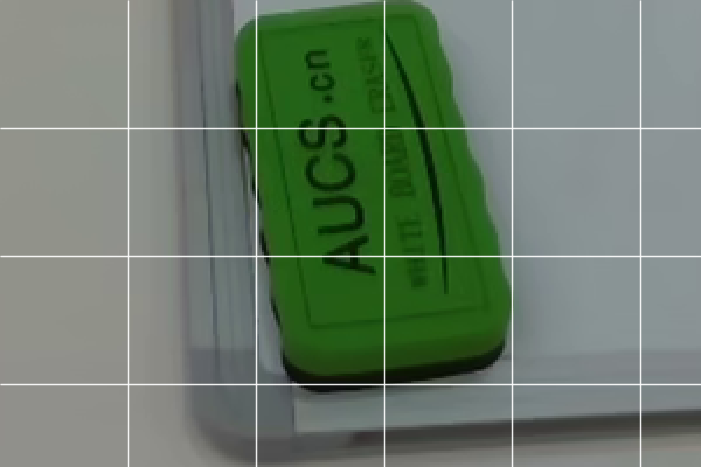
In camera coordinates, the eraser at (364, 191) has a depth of 0.403 meters.
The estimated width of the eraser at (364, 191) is 0.058 meters.
